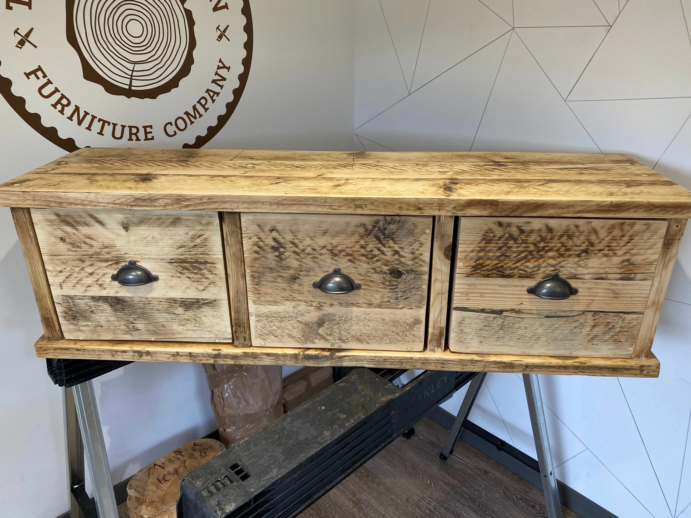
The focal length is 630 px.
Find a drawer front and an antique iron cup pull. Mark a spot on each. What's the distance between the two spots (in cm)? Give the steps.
Drawer front: at (540, 257), depth ≈ 111.1 cm
Antique iron cup pull: at (553, 288), depth ≈ 111.3 cm
Gap across the image ≈ 5.9 cm
Depth gap = 111.3 − 111.1 = 0.2 cm
Total distance = √(gap across the image² + depth gap²) = √(5.9² + 0.2²) = 5.9 cm
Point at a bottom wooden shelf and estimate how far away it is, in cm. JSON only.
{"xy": [345, 356], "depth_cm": 121.5}
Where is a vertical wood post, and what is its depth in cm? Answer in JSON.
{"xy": [236, 278], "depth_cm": 117.6}
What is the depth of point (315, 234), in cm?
112.6
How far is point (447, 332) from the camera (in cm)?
121.2
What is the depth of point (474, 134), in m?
1.744
